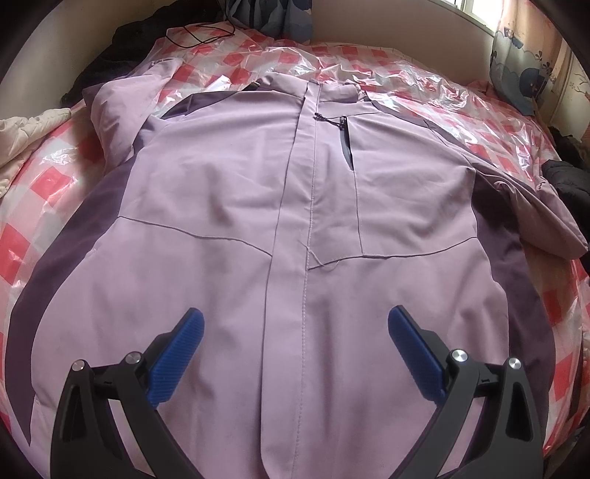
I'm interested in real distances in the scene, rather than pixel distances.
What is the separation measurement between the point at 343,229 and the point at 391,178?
91mm

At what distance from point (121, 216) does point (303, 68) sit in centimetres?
55.2

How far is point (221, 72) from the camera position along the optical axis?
1.383ft

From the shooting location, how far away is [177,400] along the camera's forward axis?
9.6 centimetres

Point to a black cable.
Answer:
(202,42)

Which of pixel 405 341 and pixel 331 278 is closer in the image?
pixel 405 341

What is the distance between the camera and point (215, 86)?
15.96 inches

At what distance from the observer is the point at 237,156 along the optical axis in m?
0.23

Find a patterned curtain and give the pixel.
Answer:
[523,70]

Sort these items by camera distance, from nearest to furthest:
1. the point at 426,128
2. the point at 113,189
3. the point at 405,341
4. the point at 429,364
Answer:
1. the point at 429,364
2. the point at 405,341
3. the point at 113,189
4. the point at 426,128

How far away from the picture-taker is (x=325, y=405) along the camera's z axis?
100 mm

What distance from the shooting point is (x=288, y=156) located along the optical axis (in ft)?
0.77

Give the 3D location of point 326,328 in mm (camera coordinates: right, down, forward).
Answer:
(18, 48, 130)

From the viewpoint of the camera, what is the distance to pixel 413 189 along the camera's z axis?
0.667 feet

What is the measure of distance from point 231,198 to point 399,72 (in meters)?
0.65

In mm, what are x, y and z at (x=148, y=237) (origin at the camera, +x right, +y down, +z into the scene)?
(-124, -9, 161)

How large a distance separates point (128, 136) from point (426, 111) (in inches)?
23.85

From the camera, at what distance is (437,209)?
0.19 meters

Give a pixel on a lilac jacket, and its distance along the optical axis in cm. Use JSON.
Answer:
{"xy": [236, 206], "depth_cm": 17.9}

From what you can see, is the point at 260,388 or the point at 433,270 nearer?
the point at 260,388
